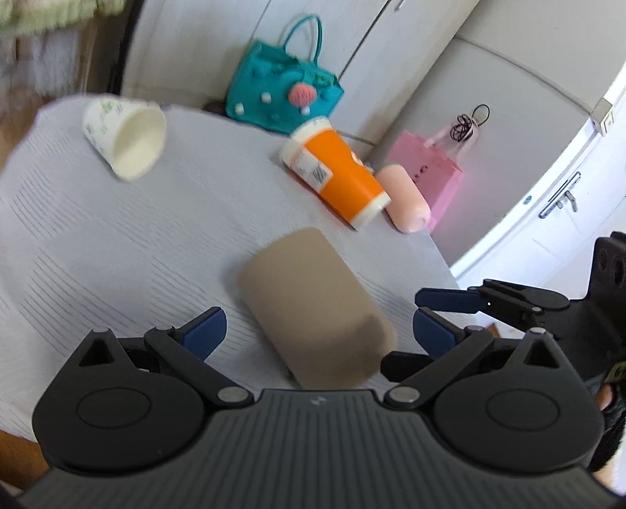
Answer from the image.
Query: closer one? the surface at (405,274) / the surface at (315,81)
Result: the surface at (405,274)
Query: Now determine: the surface at (512,324) or the surface at (456,334), which is farther from the camera?
Result: the surface at (512,324)
Query: Is the surface at (243,154) nearer to the point the photo was taken from than the surface at (445,299)?
Result: no
Query: The surface at (512,324) from the surface at (405,274), distance?
Result: ~19.1 cm
